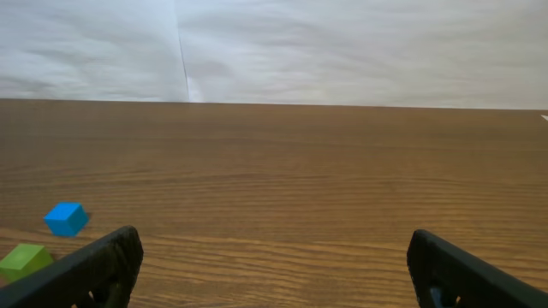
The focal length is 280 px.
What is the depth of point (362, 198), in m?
0.373
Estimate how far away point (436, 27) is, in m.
0.525
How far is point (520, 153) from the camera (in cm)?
46.2
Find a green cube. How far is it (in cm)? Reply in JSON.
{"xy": [29, 257], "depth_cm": 26.1}
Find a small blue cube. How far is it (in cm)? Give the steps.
Position in the image: (65, 219)
Opposite edges: (56, 207), (78, 232)
Size in the image = sqrt((78 - 56)^2 + (232 - 207)^2) = 33 px
Actual size ≈ 3.8 cm
Distance = focal length * actual size / size in the image = 280 * 3.8 / 33 = 32.2 cm
